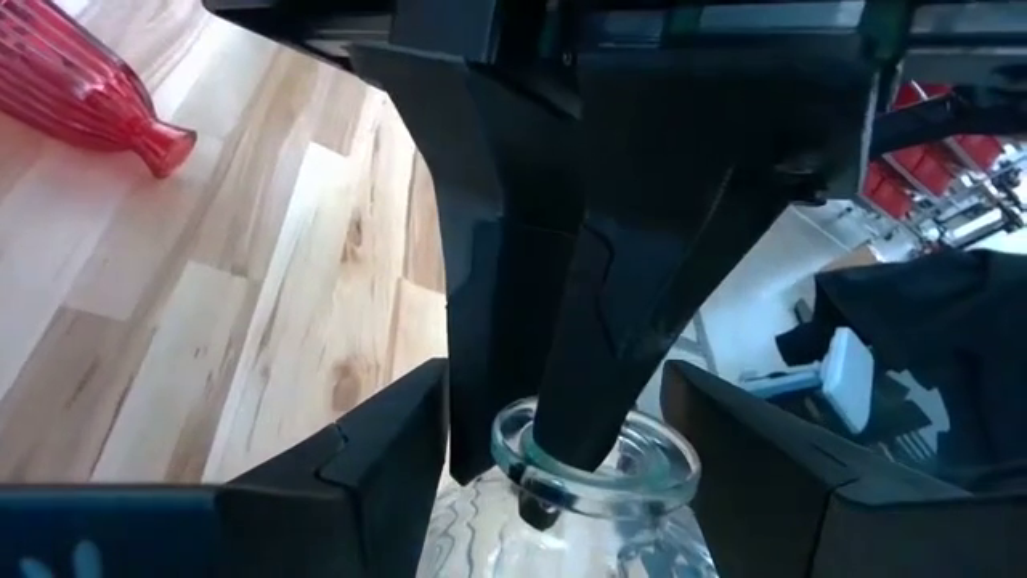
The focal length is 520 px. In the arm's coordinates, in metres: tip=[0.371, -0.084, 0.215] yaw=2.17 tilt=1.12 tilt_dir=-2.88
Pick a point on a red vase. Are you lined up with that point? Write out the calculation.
Red vase: at (73, 90)
Spot straight below the gripper: (564, 384)
Offset right in the picture ≈ -0.183 m
Offset up in the picture ≈ 0.211 m
Picture right, in the arm's axes = (cos(yaw), sin(yaw)) = (cos(2.17), sin(2.17)) = (-0.564, 0.826)
Picture up, in the arm's axes = (-sin(yaw), cos(yaw)) = (-0.826, -0.564)
Move = offset right × picture right + offset up × picture up = -0.183 × (-0.564, 0.826) + 0.211 × (-0.826, -0.564) = (-0.071, -0.270) m
Target = tip + move = (0.371, -0.084) + (-0.071, -0.270) = (0.300, -0.354) m
Distance to move = √((-0.071)² + (-0.270)²) = 0.279 m
Lined up (within 0.02 m)? 0.279 ≥ 0.02, so no
